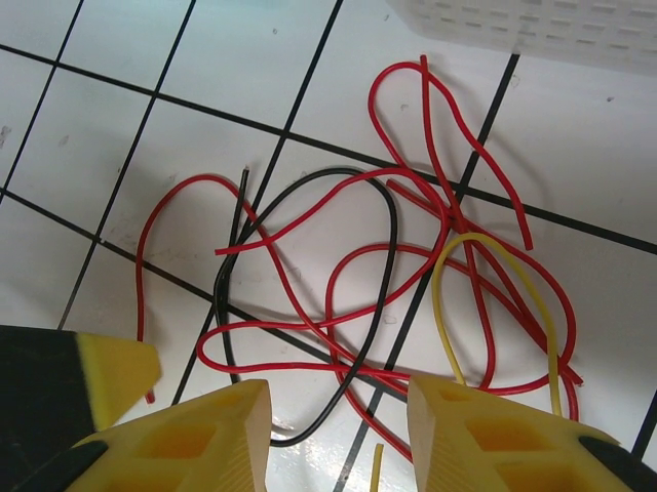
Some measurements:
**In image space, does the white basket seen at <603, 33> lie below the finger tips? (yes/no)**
no

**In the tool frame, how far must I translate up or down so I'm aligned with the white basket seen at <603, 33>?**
7.8 cm up

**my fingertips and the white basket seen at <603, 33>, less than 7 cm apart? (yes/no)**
no

